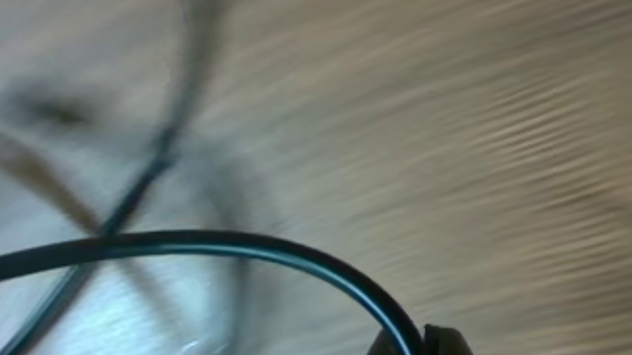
Please report the distance between the lens and the point at (486, 338). Report lengths in mm.
133
How far away from the viewer does the point at (513, 89) sit in mm?
139
Who's farther from the camera here, the point at (459, 346) or the point at (547, 0)?
point at (547, 0)
Distance of the point at (627, 301) from the lens in mm?
122
Now find how far the point at (547, 0) is from the point at (627, 301). Report lengths in mm.
70
What distance is the point at (271, 141) from the camera at in mm?
164
Is the separation between the point at (435, 191) and the camera under 87 mm? Answer yes or no.
no
Determine the distance from the point at (435, 191) to the point at (513, 89). Report lengths in mm.
30
